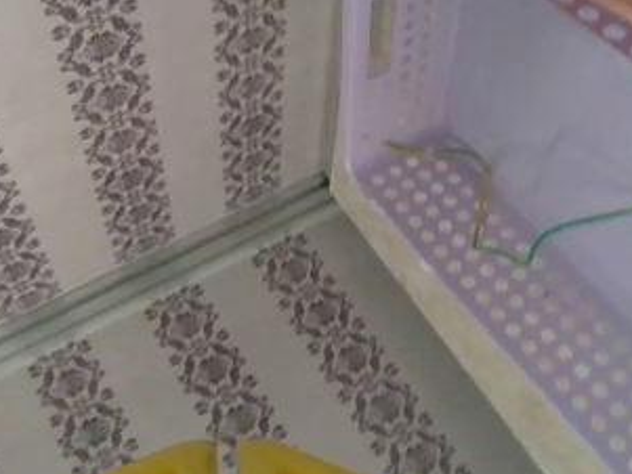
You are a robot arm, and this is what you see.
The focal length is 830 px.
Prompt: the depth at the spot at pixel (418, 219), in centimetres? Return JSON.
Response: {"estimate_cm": 59.9}

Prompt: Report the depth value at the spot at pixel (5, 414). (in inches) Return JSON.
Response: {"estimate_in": 32.4}

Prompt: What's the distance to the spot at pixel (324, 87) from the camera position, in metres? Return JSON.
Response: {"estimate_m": 0.828}

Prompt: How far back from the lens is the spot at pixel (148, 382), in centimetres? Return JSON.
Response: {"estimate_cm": 85.3}

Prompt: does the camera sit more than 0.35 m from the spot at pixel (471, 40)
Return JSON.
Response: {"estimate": true}

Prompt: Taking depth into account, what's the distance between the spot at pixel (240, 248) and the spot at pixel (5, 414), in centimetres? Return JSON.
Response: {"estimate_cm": 30.4}

